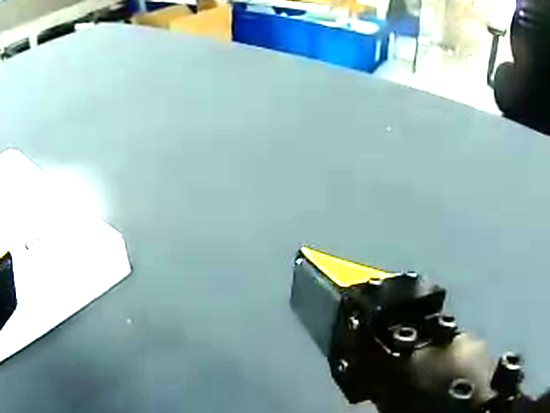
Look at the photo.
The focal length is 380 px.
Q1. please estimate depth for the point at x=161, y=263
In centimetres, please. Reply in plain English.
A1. It's about 29.6 centimeters away.

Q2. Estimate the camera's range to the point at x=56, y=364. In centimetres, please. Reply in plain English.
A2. About 21.8 centimeters from the camera.

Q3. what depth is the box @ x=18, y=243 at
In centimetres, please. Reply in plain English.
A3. Close to 24.1 centimeters.

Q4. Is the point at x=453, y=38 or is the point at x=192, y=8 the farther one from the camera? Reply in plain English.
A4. The point at x=453, y=38, it's more distant.

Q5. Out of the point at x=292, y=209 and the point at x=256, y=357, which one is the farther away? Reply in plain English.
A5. The point at x=292, y=209 is further away.

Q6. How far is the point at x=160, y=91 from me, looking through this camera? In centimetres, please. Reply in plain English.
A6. Somewhere near 51.6 centimeters.

